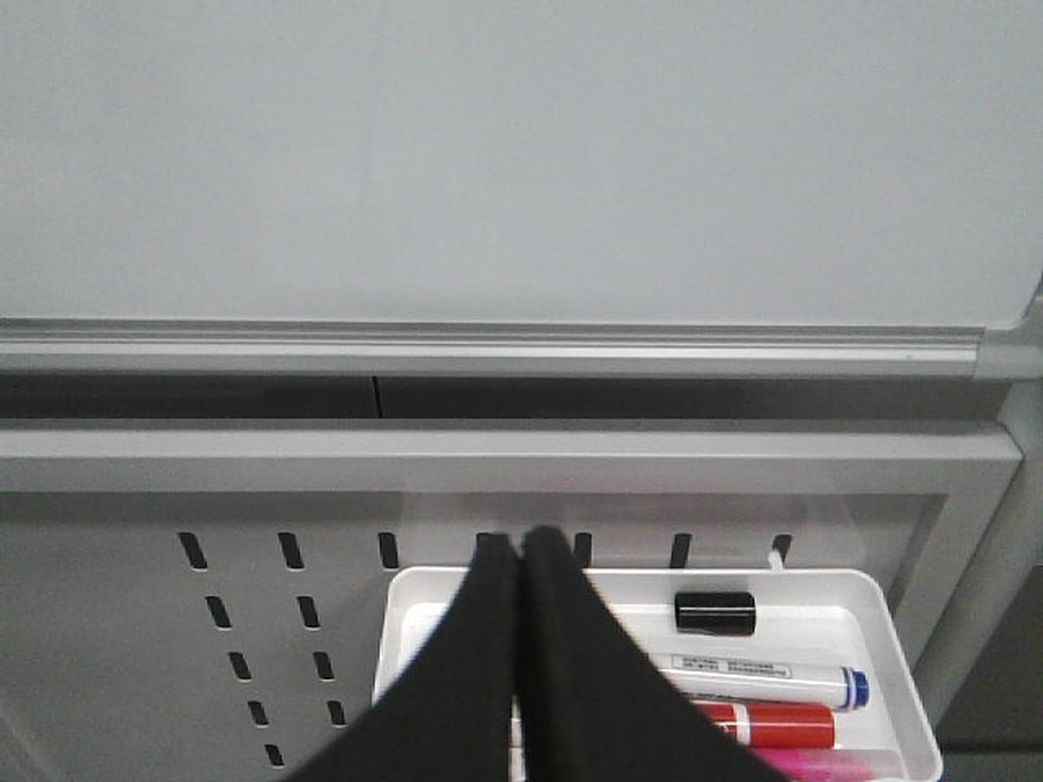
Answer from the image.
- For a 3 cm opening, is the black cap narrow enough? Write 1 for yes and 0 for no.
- 1
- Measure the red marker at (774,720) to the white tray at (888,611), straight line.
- They're about 6.6 cm apart.
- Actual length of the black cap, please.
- It's about 3.2 cm long.
